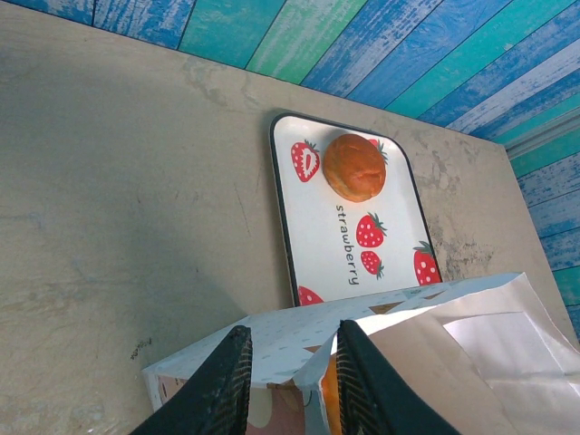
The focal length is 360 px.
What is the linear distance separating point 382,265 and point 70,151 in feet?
1.278

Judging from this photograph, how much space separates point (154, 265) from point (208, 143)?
0.154 metres

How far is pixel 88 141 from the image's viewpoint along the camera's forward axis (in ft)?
1.092

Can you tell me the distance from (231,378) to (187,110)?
0.387m

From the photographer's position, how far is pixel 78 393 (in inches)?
10.47

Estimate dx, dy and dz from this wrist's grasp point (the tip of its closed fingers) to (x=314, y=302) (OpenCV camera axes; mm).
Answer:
(26, 64, 312)

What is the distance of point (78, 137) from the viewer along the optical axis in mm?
329

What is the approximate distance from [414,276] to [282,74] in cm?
35.6

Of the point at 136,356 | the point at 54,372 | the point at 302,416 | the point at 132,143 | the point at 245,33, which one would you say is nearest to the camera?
the point at 302,416

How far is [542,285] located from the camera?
28.63 inches

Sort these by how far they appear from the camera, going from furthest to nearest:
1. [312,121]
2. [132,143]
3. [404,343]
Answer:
[312,121] > [132,143] > [404,343]

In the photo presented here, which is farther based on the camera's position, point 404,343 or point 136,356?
point 136,356

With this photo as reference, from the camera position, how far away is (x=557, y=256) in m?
0.815

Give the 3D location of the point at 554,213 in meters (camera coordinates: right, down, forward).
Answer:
(0.620, -0.011, 0.826)

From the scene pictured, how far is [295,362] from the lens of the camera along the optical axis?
0.406 feet

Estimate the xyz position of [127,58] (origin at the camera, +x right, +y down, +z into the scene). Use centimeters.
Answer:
(-18.1, -17.6, 38.6)

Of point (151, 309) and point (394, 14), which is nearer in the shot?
point (151, 309)

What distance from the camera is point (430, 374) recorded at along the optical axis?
22.2 centimetres

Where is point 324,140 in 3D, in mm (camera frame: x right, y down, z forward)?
(47, -111, 506)

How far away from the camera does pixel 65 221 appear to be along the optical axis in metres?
0.300

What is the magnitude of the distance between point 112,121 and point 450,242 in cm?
53.2

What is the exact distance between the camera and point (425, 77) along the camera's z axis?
1.942ft

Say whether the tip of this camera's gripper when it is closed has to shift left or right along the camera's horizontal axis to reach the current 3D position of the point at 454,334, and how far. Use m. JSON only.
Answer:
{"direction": "right", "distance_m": 0.089}

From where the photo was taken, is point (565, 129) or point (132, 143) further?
point (565, 129)

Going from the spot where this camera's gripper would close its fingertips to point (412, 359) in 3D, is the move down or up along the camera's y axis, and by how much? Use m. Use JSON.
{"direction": "down", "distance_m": 0.058}

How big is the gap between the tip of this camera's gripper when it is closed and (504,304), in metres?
0.120
